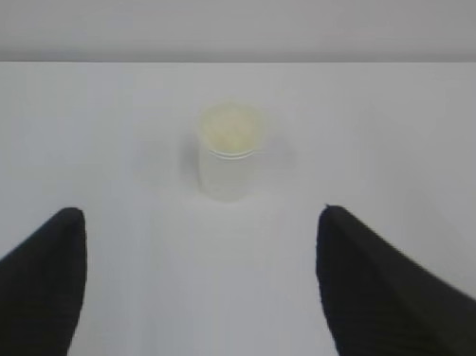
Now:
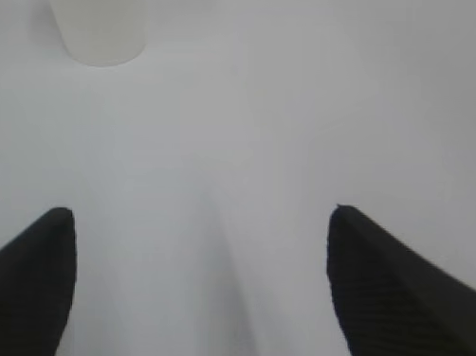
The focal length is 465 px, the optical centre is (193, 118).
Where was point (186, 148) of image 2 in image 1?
[271, 266]
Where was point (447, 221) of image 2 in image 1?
hidden
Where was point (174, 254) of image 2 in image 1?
[260, 331]
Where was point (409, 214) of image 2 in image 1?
hidden
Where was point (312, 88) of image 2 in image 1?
hidden
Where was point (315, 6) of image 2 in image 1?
[365, 174]
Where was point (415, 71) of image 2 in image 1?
[421, 239]
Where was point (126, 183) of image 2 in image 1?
[235, 282]
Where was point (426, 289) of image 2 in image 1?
on the gripper
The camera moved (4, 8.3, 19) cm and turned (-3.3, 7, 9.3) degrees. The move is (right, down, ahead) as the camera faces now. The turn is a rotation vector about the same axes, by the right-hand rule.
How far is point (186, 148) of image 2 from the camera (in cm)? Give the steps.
Match in image 1: (271, 266)
Lens distortion: small
Corrected for the turn = (271, 266) rotated by (3.3, -7, -9.3) degrees = (233, 226)
Parallax in y = 226 - 148 = 78 px
Pixels from centre = 226 - 118 = 108 px
Depth = (focal length × move down - pixels from centre × move ahead) / parallax = (465 × 8.3 - 108 × 19) / 78 = (3859.5 - 2052) / 78 = 1807.5 / 78 = 23.2 cm
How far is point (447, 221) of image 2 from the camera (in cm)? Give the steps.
Match in image 1: hidden, so can't triangulate
Depth ≈ 20.7 cm
